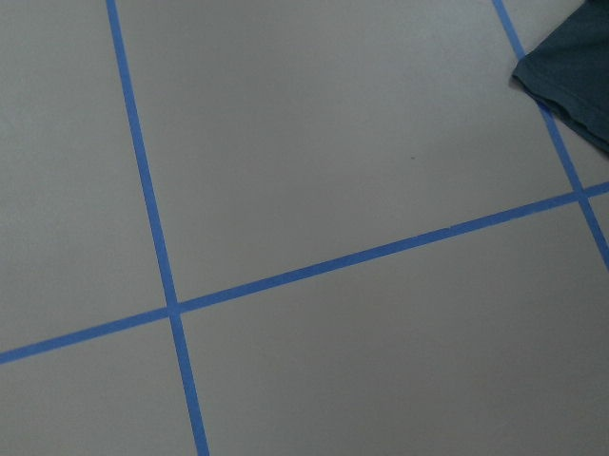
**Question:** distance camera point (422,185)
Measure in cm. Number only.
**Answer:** 42.9

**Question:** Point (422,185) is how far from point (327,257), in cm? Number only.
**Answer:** 11.7

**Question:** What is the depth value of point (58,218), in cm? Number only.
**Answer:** 42.7

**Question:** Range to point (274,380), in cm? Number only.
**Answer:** 39.3

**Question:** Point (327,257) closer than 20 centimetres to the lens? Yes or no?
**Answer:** No.

